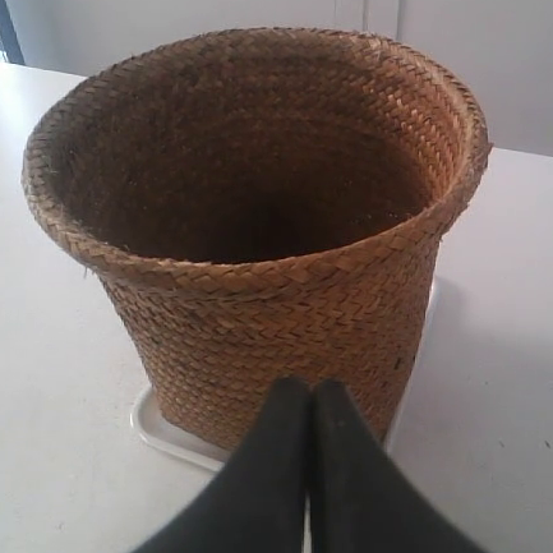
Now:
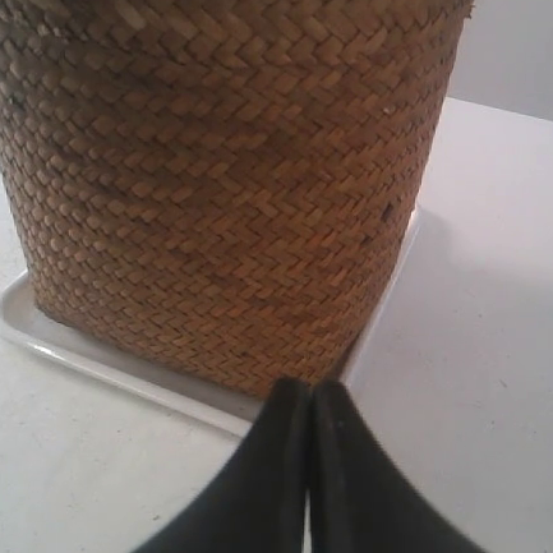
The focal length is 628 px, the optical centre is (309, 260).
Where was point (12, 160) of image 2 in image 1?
[148, 356]
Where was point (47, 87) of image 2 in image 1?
[174, 340]
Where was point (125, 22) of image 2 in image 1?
[222, 323]
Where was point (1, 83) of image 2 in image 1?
[143, 330]
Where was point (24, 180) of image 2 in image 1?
[157, 367]
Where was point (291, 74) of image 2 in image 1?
[322, 331]
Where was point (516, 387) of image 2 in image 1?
[512, 446]
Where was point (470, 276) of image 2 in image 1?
[479, 344]
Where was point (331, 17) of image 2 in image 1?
[342, 305]
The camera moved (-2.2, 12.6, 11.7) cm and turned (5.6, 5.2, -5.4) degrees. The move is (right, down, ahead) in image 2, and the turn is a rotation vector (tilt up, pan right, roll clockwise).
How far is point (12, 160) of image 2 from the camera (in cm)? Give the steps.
Match in image 1: (148, 356)
Lens distortion: small
Without the rotation = (148, 356) rotated by (-5.6, -5.2, 5.4) degrees = (70, 404)
Shift in y = 404 - 160 = 244 px
Pixels from centre = 404 - 260 = 144 px
Depth = (focal length × move down - pixels from centre × move ahead) / shift = (628 × 12.6 - 144 × 11.7) / 244 = (7912.8 - 1684.8) / 244 = 6228 / 244 = 25.5 cm
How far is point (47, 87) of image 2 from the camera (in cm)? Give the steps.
Match in image 1: (174, 340)
Lens distortion: small
Without the rotation = (174, 340) rotated by (-5.6, -5.2, 5.4) degrees = (100, 390)
Shift in y = 390 - 87 = 303 px
Pixels from centre = 390 - 260 = 130 px
Depth = (focal length × move down - pixels from centre × move ahead) / shift = (628 × 12.6 - 130 × 11.7) / 303 = (7912.8 - 1521) / 303 = 6391.8 / 303 = 21.1 cm
